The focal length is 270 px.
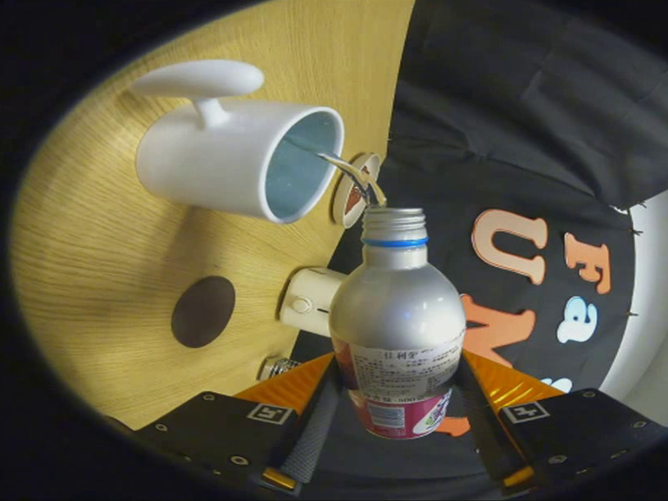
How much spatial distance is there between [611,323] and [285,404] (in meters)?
1.300

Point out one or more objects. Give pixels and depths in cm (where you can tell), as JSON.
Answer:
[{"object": "table", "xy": [97, 266]}, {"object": "bottle", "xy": [397, 316], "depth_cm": 9.9}, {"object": "cup", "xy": [220, 156]}]

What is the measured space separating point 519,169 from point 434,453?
126.6cm

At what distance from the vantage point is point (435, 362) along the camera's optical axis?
0.100 metres

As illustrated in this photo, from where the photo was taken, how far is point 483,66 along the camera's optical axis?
0.437 metres

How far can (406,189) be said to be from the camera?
880mm

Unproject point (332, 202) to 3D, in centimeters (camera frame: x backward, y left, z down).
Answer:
(-52.2, 0.6, -10.9)

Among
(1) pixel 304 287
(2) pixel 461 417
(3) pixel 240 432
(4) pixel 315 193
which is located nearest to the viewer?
(3) pixel 240 432

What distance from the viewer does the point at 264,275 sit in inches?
14.96

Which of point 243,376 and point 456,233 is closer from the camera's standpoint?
point 243,376

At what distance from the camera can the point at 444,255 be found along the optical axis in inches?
32.76

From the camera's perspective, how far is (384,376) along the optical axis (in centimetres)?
10.4

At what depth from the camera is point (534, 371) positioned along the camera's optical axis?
660mm

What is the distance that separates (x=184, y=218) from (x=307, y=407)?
0.581ft

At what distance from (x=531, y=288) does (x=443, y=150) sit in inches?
25.48

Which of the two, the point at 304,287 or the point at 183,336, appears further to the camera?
the point at 304,287

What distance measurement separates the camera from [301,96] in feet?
0.774

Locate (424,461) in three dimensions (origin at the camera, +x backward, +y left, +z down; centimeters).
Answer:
(-64.3, -26.7, 88.9)
